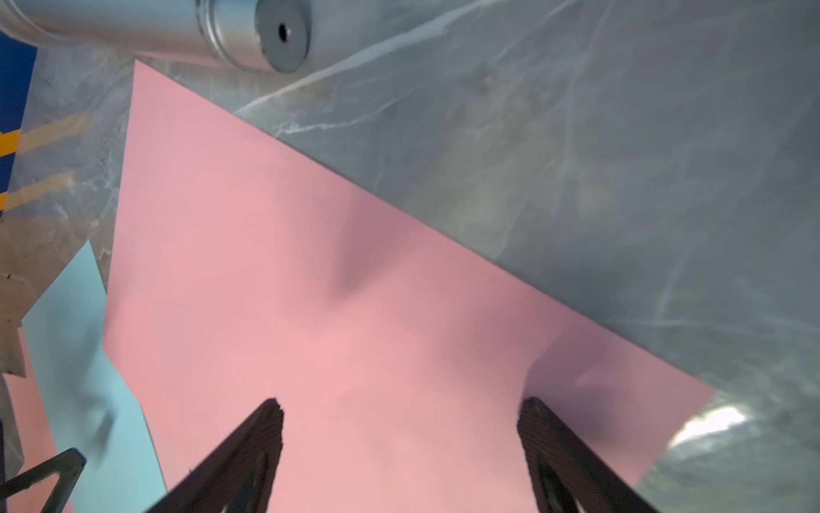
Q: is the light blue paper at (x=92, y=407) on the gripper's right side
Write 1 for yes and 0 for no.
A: 0
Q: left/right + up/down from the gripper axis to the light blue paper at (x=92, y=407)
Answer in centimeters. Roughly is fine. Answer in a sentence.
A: To line the gripper up with the light blue paper at (x=92, y=407) in its own frame, it should move 28 centimeters left and 14 centimeters down.
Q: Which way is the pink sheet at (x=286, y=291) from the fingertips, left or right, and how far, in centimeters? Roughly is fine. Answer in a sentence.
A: The sideways correction needed to align the end effector with the pink sheet at (x=286, y=291) is 6 centimeters left.
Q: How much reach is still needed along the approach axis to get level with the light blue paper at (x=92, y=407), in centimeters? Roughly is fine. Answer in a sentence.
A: The approach depth from the fingertips to the light blue paper at (x=92, y=407) is about 11 centimeters.
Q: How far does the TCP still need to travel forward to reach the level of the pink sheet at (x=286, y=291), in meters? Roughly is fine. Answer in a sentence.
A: The axial distance from the jaws to the pink sheet at (x=286, y=291) is 0.06 meters.
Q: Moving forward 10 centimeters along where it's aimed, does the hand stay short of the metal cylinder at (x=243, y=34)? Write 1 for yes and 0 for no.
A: 0
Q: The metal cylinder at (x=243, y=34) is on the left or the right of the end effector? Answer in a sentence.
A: For alignment with the metal cylinder at (x=243, y=34), the direction of travel is left.
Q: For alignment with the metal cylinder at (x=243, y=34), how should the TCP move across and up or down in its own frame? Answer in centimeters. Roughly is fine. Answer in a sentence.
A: To line the gripper up with the metal cylinder at (x=243, y=34) in its own frame, it should move 6 centimeters left and 11 centimeters up.
